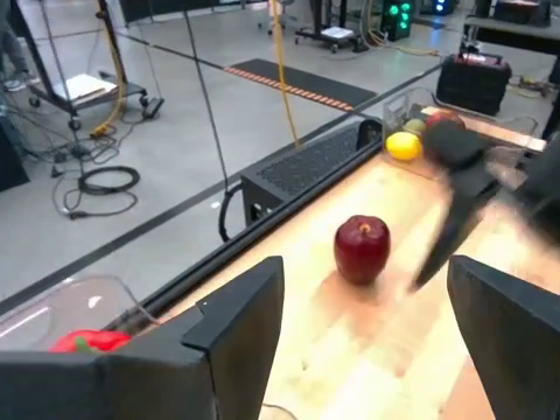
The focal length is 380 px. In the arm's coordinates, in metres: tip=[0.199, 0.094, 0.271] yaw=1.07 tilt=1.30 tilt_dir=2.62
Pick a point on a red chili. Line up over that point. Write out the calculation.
Red chili: at (106, 342)
Going straight down, the gripper lands: below the image
Error right in the image: about -0.181 m
Error up in the image: about 0.112 m
Image right, in the arm's axes = (cos(yaw), sin(yaw)) = (cos(1.07), sin(1.07)) = (0.480, 0.877)
Image up, in the arm's axes = (-sin(yaw), cos(yaw)) = (-0.877, 0.480)
Move = error right * image right + error up * image up = -0.181 * (0.480, 0.877) + 0.112 * (-0.877, 0.480) = (-0.185, -0.105) m
Target = tip + move = (0.199, 0.094) + (-0.185, -0.105) = (0.014, -0.011) m
Distance to move = sqrt((-0.185)^2 + (-0.105)^2) = 0.213 m
Already lined up (within 0.02 m)? 0.213 >= 0.02, so no
